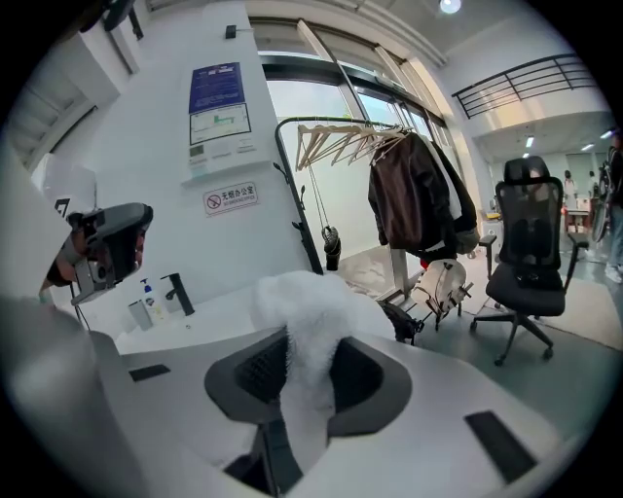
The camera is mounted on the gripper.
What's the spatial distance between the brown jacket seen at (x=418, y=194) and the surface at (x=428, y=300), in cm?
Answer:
80.3 centimeters
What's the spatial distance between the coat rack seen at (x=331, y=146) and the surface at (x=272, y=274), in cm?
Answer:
73.5 centimeters
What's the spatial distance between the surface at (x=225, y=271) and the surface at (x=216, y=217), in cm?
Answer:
25.3 centimeters
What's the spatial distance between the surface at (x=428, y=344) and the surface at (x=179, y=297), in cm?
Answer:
153.2 centimeters
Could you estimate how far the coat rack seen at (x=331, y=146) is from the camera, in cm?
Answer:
68.4 centimeters
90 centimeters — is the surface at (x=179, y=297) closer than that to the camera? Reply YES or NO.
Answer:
YES
